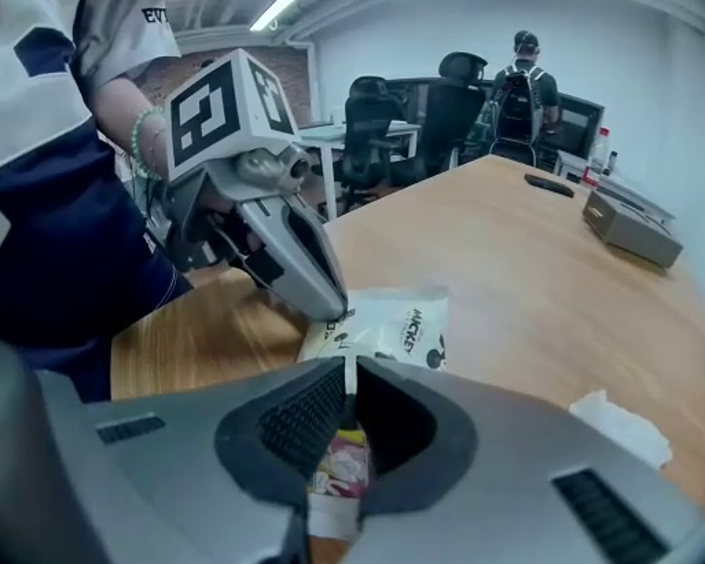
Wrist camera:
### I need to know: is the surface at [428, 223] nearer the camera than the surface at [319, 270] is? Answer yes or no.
No

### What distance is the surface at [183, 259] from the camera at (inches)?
5.4 inches

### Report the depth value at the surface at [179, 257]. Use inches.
5.4 inches

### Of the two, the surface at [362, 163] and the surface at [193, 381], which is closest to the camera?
The surface at [193, 381]

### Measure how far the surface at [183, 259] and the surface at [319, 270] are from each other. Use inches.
4.4 inches

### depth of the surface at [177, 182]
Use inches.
3.7 inches

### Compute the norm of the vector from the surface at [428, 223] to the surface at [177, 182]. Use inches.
12.0 inches

